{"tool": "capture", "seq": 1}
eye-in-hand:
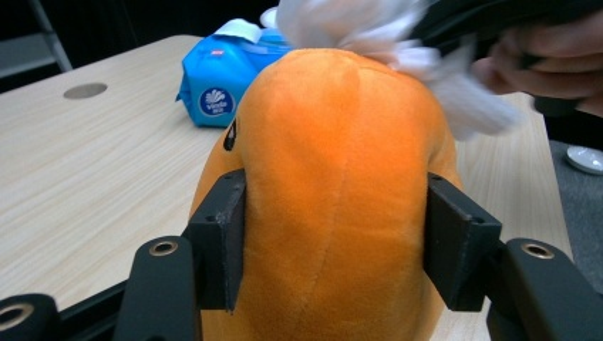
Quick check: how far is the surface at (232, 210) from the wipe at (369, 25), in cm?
8.5 centimetres
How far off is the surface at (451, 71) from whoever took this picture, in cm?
13.0 centimetres
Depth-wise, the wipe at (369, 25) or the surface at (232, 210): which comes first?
the surface at (232, 210)
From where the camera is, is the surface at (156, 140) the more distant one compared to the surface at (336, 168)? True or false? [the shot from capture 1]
true
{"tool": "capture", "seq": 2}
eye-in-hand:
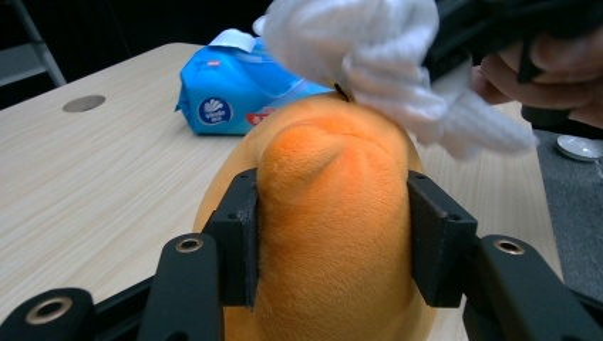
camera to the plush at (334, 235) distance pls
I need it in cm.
7.5 centimetres
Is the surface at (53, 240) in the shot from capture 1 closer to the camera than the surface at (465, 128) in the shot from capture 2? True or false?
false
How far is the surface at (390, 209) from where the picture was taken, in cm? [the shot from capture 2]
8.1 centimetres
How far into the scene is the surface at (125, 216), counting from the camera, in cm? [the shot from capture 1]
22.4 centimetres
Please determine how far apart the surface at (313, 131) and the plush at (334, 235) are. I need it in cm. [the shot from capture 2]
2.9 centimetres
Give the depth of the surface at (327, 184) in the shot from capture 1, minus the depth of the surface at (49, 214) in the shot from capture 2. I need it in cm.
-16.7 centimetres
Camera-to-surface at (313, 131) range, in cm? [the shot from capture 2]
8.5 centimetres
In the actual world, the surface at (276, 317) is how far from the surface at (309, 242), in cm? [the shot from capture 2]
1.9 centimetres
